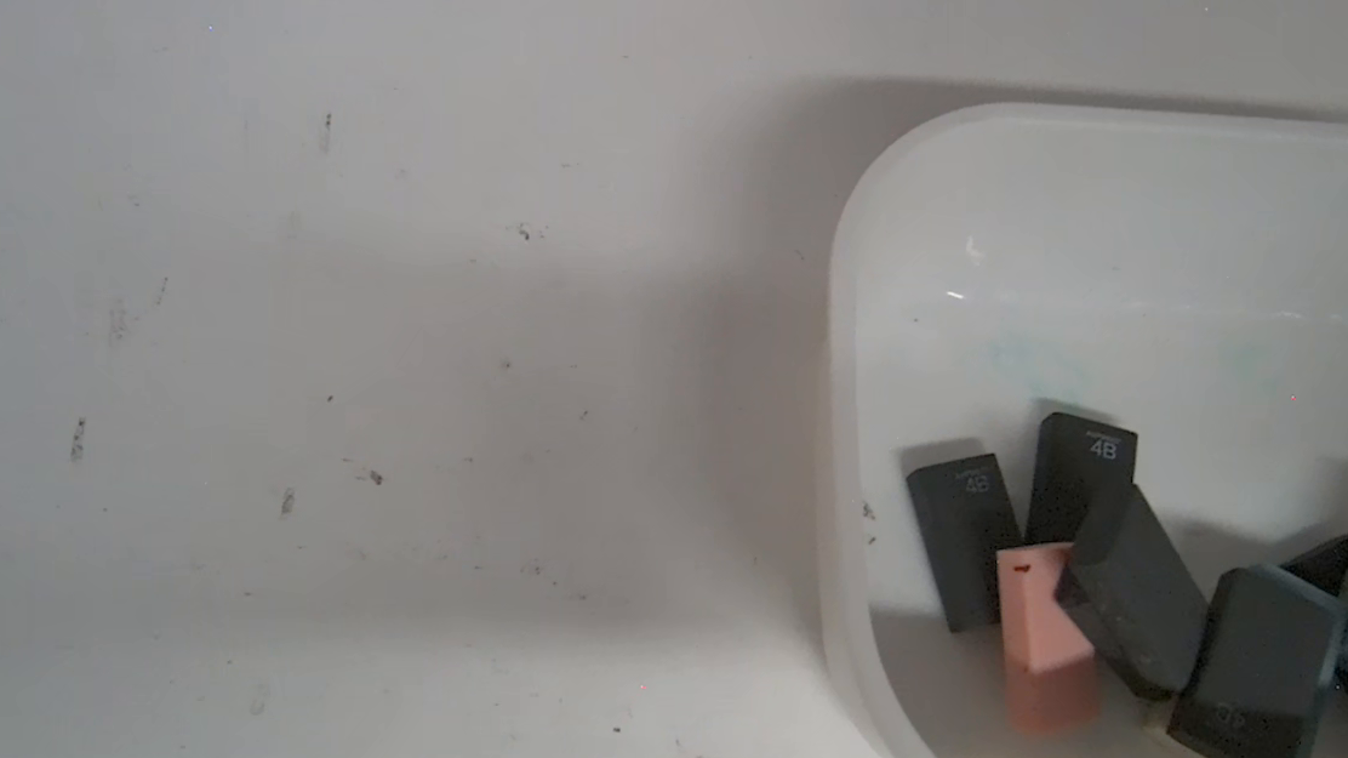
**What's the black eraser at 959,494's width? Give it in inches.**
1.0 in

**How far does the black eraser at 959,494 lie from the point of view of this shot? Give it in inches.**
9.0 in

